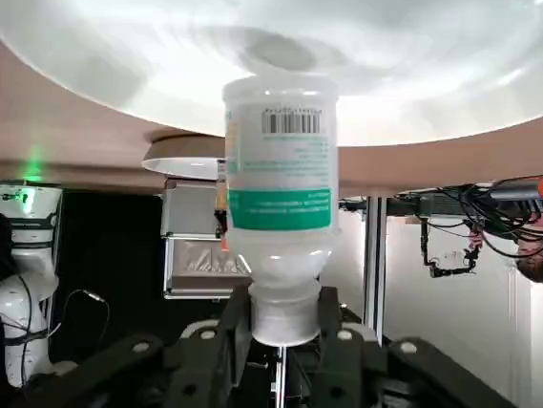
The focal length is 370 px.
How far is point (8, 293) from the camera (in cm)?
108.3
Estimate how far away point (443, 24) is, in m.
0.117
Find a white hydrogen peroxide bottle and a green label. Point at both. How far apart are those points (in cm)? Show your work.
White hydrogen peroxide bottle: at (281, 142), depth ≈ 12.4 cm
Green label: at (279, 209), depth ≈ 12.4 cm
Difference across the image ≈ 2.2 cm
Depth difference = 12.4 - 12.4 = 0.0 cm
Total distance = √(difference across the image² + depth difference²) = √(2.2² + 0.0²) = 2.2 cm
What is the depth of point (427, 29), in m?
0.121
